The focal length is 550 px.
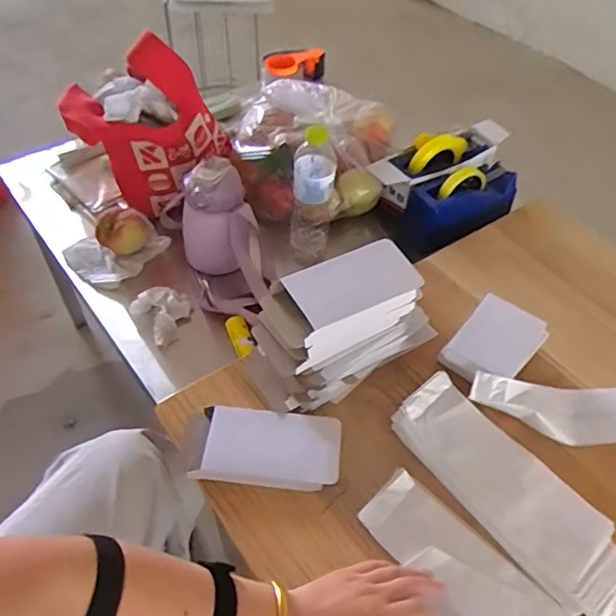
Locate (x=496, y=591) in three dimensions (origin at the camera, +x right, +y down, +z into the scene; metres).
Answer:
(0.195, 0.295, 0.563)

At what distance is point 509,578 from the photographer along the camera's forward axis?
0.574 meters

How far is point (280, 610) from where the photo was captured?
46.8 centimetres

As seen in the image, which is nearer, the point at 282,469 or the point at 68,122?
the point at 282,469

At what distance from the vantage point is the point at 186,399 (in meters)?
0.719

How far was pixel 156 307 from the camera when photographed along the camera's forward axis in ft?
2.887

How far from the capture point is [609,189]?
4.764 feet

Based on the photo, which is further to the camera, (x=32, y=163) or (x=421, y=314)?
(x=32, y=163)

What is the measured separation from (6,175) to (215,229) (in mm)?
1048

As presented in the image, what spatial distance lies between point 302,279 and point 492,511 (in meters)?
0.345

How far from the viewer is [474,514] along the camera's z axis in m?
0.618

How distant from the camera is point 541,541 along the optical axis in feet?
1.924

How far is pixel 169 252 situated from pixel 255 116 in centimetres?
30.5

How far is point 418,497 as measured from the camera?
62.0cm

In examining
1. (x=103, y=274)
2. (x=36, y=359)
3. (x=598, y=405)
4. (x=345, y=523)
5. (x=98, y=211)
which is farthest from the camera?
(x=36, y=359)

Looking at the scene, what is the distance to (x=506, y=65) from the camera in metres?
2.037

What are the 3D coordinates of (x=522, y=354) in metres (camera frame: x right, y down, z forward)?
(0.279, 0.060, 0.712)

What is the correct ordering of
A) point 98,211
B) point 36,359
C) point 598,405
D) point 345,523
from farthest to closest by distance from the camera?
point 36,359
point 98,211
point 598,405
point 345,523

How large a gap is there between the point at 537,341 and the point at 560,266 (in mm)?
296

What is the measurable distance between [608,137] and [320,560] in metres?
1.511

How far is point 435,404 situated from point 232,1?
6.670 ft

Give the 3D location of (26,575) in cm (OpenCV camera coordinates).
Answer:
(-16.7, 15.9, 32.0)
